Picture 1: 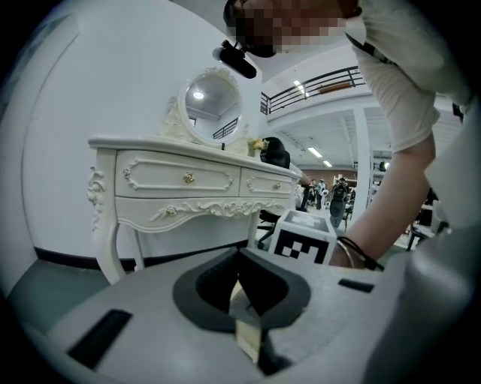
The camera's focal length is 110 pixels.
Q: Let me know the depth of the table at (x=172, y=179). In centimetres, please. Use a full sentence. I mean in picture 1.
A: In camera coordinates, the table at (x=172, y=179) has a depth of 27.7 cm.
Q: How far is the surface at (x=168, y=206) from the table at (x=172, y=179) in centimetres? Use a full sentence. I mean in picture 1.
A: A string stretched from the surface at (x=168, y=206) to the table at (x=172, y=179) would measure 7.5 cm.
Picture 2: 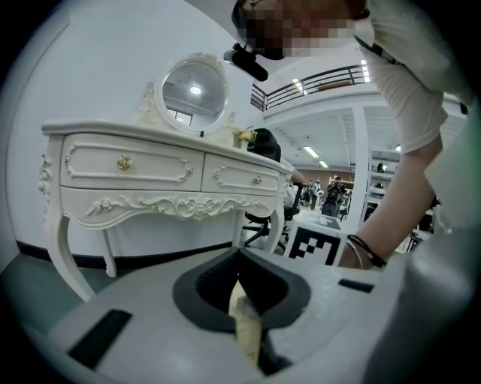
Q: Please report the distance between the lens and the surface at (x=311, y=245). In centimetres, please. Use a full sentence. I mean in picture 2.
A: As far as I can tell, the surface at (x=311, y=245) is 10.9 cm from the camera.
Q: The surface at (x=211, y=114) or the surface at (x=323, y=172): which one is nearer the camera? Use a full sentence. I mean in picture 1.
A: Of the surface at (x=211, y=114) and the surface at (x=323, y=172), the one in front from the camera's view is the surface at (x=211, y=114).
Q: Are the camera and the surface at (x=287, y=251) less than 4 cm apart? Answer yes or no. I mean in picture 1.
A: no
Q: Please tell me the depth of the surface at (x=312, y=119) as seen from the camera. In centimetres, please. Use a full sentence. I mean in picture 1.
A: Along the camera's viewing axis, the surface at (x=312, y=119) is 233.4 cm out.
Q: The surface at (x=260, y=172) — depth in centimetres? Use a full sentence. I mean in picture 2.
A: Looking through the camera, the surface at (x=260, y=172) is about 44.3 cm away.
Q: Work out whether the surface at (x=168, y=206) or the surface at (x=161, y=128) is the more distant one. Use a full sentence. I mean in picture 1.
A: Between the surface at (x=168, y=206) and the surface at (x=161, y=128), the one lying at greater depth is the surface at (x=161, y=128).
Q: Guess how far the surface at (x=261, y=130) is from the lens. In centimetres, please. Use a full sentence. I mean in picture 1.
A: The distance from the camera to the surface at (x=261, y=130) is 349.5 cm.
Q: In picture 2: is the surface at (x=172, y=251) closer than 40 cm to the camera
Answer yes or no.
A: no
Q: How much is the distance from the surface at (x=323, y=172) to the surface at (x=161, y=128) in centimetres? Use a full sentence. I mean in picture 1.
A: The distance of the surface at (x=323, y=172) from the surface at (x=161, y=128) is about 727.1 cm.
